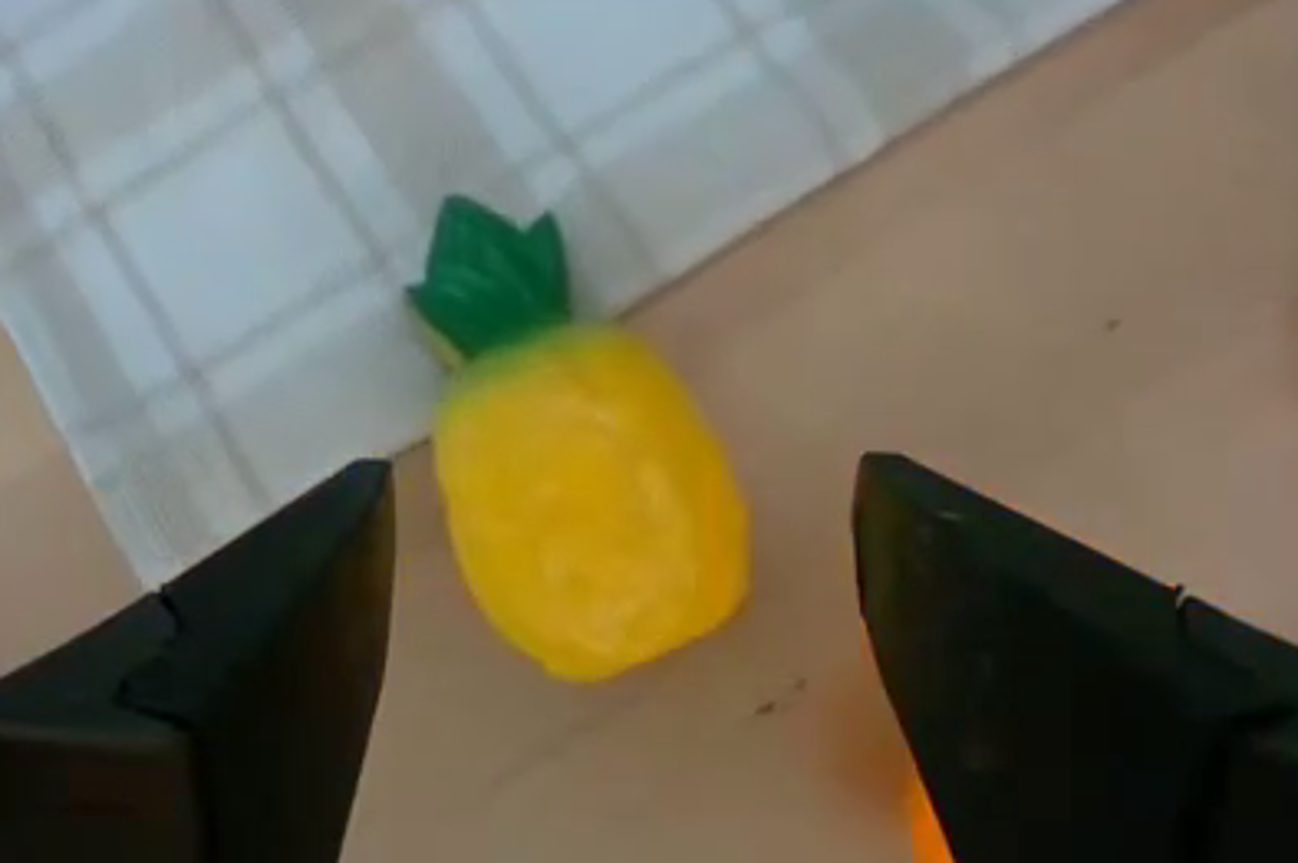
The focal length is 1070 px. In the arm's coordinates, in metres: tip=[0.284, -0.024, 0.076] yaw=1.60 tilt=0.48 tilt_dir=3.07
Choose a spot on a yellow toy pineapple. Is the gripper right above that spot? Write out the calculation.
Yellow toy pineapple: at (597, 515)
Where the gripper would land: (554, 488)
Offset right in the image ≈ 0.006 m
Offset up in the image ≈ -0.004 m
Image right, in the arm's axes = (cos(yaw), sin(yaw)) = (cos(1.60), sin(1.60)) = (-0.029, 1.000)
Image up, in the arm's axes = (-sin(yaw), cos(yaw)) = (-1.000, -0.029)
Move = offset right × image right + offset up × image up = 0.006 × (-0.029, 1.000) + (-0.004) × (-1.000, -0.029) = (0.004, 0.006) m
Target = tip + move = (0.284, -0.024) + (0.004, 0.006) = (0.288, -0.018) m
Length of the move = √(0.004² + 0.006²) = 0.007 m
Lined up (within 0.02 m)? 0.007 < 0.02, so yes
